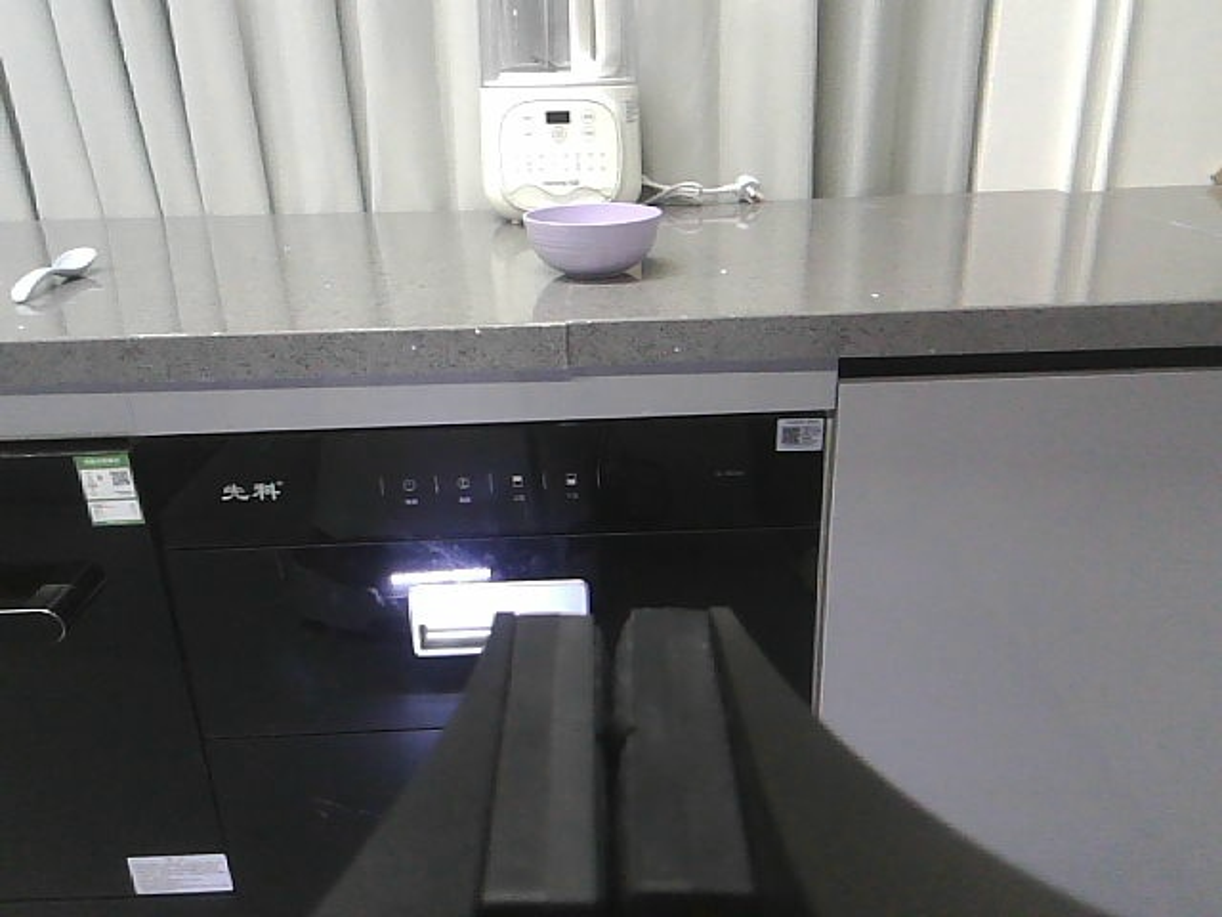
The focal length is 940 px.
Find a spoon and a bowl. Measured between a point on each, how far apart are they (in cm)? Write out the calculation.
Spoon: pixel (52, 274), depth ≈ 93.9 cm
Bowl: pixel (592, 237), depth ≈ 86.1 cm
Difference across the image ≈ 53.5 cm
Depth difference = 93.9 − 86.1 = 7.8 cm
Straight-line distance = √(difference across the image² + depth difference²) = √(53.5² + 7.8²) = 54.1 cm
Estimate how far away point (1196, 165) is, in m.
1.371
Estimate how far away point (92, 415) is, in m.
0.798
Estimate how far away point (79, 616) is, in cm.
86.0
